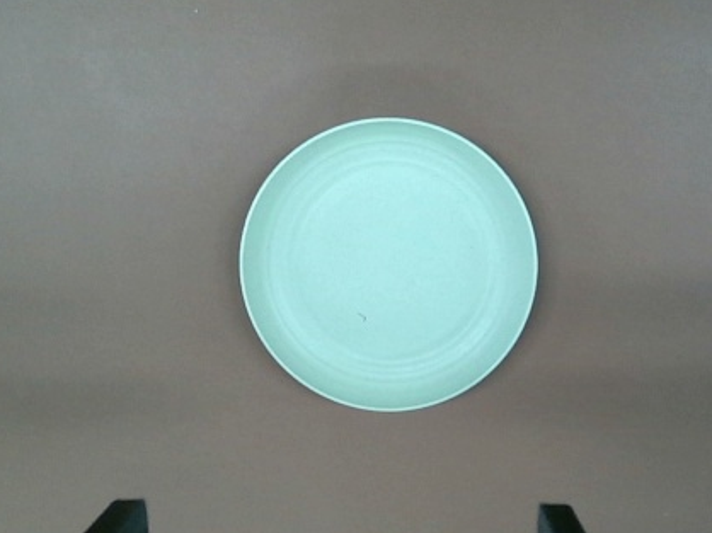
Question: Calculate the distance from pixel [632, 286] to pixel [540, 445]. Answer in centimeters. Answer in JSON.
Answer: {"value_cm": 15.0}

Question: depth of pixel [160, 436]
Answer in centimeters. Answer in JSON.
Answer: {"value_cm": 56.4}

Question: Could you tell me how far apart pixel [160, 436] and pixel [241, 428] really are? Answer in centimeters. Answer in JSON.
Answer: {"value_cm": 7.0}

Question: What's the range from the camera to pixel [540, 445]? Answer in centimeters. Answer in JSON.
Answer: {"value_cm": 53.4}

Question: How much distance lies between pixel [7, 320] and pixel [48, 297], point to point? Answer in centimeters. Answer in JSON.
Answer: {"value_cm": 4.2}

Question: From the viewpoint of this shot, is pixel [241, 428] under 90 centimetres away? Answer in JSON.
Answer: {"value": true}

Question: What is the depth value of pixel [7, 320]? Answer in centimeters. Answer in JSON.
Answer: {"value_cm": 55.9}

